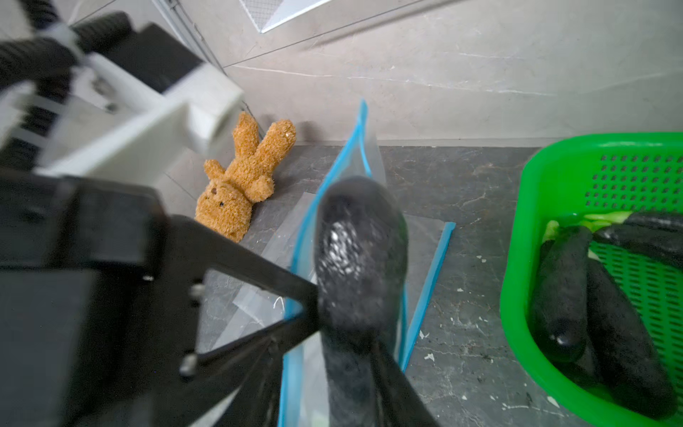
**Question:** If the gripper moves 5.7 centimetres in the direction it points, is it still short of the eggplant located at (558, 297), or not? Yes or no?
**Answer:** Yes

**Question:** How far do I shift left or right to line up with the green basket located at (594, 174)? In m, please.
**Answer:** Approximately 0.302 metres right.

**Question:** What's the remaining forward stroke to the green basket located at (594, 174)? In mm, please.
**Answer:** 204 millimetres in the pointing direction.

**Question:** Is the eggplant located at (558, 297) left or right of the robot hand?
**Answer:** The answer is right.

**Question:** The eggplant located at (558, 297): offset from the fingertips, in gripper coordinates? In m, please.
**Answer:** It's 0.210 metres right, 0.074 metres down and 0.104 metres forward.

